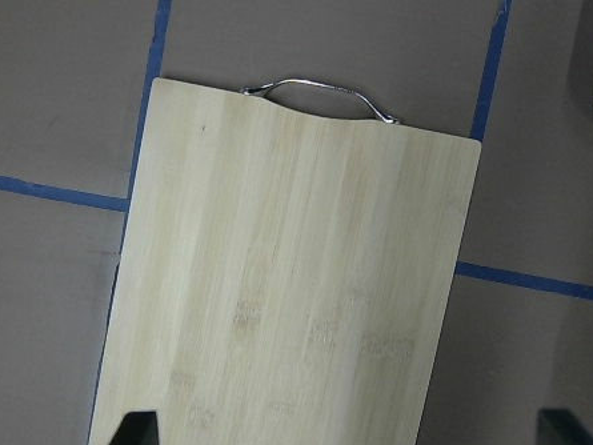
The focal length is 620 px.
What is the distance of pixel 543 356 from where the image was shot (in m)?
0.463

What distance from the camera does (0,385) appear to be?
1.608 feet

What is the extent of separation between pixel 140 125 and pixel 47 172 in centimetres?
8.1

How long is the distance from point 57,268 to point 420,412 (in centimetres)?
29.6

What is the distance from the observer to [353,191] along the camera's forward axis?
1.473ft

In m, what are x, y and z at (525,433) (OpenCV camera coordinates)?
(0.173, 0.159, 0.471)

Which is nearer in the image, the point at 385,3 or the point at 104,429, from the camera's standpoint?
the point at 385,3

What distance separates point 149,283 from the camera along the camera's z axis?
1.522 feet

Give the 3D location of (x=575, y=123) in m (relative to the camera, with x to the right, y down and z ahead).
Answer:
(0.200, -0.071, 0.441)

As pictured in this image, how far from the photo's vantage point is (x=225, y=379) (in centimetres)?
46.8

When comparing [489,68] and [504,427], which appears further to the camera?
[504,427]

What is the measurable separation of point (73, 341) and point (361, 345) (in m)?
0.222

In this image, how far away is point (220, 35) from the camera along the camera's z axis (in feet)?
1.468

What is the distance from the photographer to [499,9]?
43.4 cm

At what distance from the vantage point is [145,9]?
44.8 centimetres

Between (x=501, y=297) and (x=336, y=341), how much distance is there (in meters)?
0.127

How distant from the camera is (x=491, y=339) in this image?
464 millimetres

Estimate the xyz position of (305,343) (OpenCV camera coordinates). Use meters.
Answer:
(0.007, 0.090, 0.462)

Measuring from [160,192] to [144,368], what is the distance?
0.134 meters

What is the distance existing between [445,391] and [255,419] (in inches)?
5.72
